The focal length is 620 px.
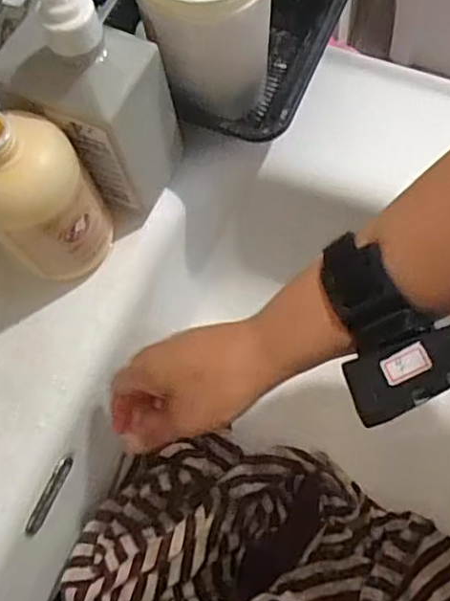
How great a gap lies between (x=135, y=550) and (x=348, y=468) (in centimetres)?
17.6

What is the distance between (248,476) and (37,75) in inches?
13.29

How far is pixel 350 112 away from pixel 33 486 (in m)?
0.363

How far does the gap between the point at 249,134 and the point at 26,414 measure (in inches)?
9.51

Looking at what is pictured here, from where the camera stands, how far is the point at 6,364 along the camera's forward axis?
0.445 m

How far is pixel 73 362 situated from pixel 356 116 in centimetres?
29.4

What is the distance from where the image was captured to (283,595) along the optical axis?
460 millimetres

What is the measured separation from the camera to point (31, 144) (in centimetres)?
35.0

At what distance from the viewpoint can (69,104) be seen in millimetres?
360

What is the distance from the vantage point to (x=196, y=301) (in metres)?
0.551

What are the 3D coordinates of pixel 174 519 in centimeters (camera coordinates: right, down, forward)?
(-3.5, 15.9, 49.4)

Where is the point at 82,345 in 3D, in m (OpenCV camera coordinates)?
(-0.096, 0.027, 0.447)

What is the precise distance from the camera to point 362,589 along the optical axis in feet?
1.493

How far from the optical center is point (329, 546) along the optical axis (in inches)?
18.85

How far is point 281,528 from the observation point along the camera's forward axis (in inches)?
19.83

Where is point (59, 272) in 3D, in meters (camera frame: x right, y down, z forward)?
(-0.111, -0.023, 0.439)

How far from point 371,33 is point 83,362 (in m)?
1.269

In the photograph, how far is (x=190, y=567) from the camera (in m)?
0.482
